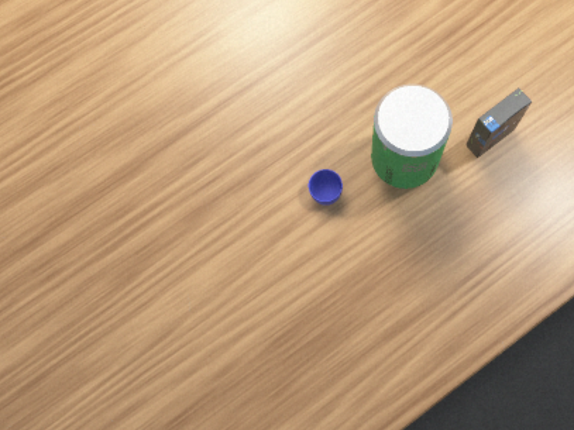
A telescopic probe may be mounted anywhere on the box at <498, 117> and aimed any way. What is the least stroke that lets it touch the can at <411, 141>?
About 3.1 cm
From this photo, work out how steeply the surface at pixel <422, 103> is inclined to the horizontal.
About 0°
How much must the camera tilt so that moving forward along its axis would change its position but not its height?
About 74°
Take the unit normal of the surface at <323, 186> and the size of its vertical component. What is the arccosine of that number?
About 1°
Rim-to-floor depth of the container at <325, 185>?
About 1.7 cm
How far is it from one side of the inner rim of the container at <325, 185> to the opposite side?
About 3.4 cm
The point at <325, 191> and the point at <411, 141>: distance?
About 13.7 cm
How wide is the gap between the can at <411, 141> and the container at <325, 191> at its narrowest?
About 3.9 cm
